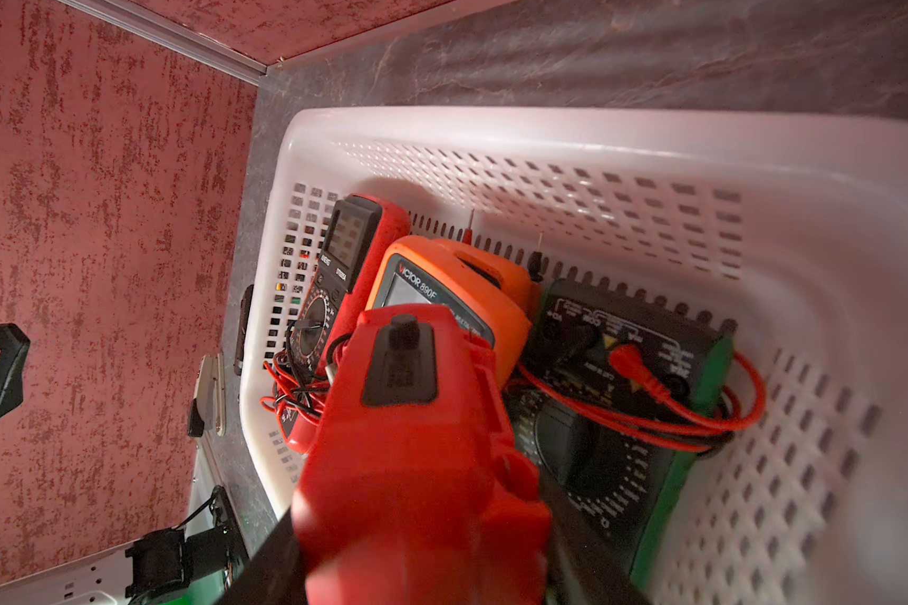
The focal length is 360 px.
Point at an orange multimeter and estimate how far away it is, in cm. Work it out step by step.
Position in the image: (430, 270)
Opposite edges: (385, 253), (526, 336)
Size in the image = √((526 - 385)² + (336 - 253)²) = 164 px
True size ≈ 8.4 cm
Distance from the camera = focal length · true size / size in the image = 360 · 8.4 / 164 = 18.4 cm
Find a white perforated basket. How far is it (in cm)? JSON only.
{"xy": [767, 220], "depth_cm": 9.9}
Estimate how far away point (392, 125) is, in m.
0.187
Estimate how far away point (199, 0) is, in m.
0.497
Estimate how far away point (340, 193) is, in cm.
31.6
